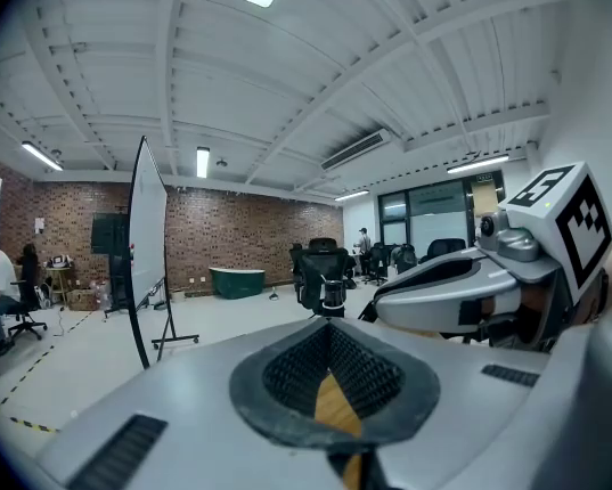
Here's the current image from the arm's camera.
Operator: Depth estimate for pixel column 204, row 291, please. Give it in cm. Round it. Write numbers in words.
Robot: Three hundred seventy-two centimetres.
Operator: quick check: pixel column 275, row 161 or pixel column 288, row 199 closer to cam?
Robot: Pixel column 275, row 161.
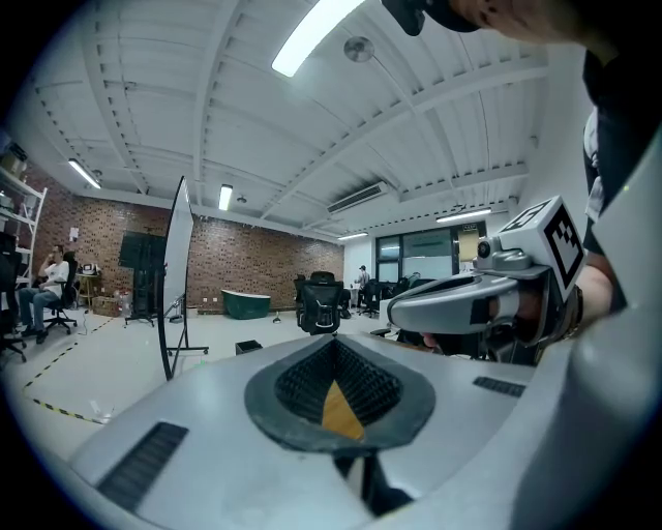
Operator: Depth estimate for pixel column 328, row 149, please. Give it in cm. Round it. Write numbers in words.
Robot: Two hundred centimetres.
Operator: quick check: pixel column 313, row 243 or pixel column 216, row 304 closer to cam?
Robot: Pixel column 216, row 304.
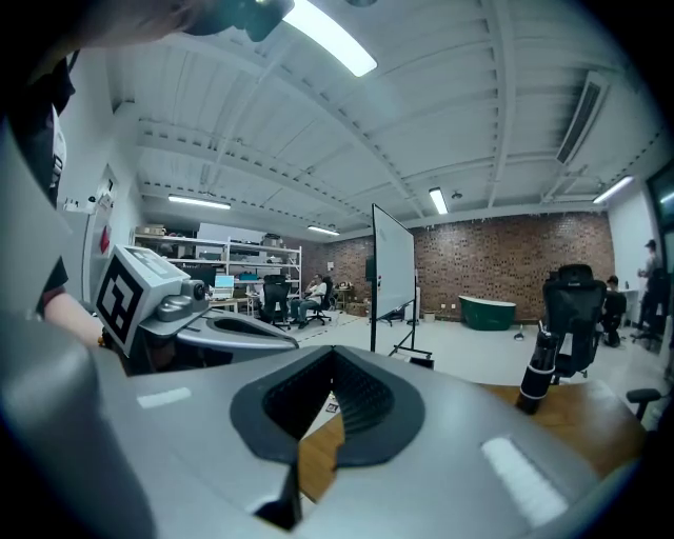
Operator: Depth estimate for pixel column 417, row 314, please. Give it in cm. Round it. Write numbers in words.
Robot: Three hundred sixty-four centimetres.
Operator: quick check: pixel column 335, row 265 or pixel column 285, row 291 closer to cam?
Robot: Pixel column 285, row 291.
